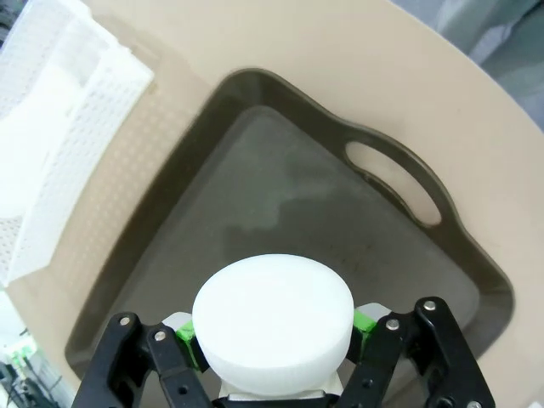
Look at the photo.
(1) how far away is the tray located at (340, 220) from the camera in this shot
Tell me briefly.
Solution: The tray located at (340, 220) sits 9.1 inches from the camera.
(2) How far is pixel (262, 95) located from the tray located at (340, 220)? Tell me briefly.
Solution: Measured point to point, pixel (262, 95) and the tray located at (340, 220) are 4.5 inches apart.
(3) i need the depth for pixel (262, 95)
Tell me briefly.
Solution: From the lens, pixel (262, 95) is about 8.9 inches away.
(4) If I'm looking through this camera, how far away is pixel (129, 116)? Tell me briefly.
Solution: From where the picture was taken, pixel (129, 116) is about 10.6 inches away.
(5) Looking at this photo, what's the depth of pixel (80, 246)? Tell me briefly.
Solution: The range from the camera to pixel (80, 246) is 11.8 inches.
(6) I'd like the distance from the camera to pixel (76, 240). Tell me briefly.
Solution: In camera coordinates, pixel (76, 240) has a depth of 11.8 inches.
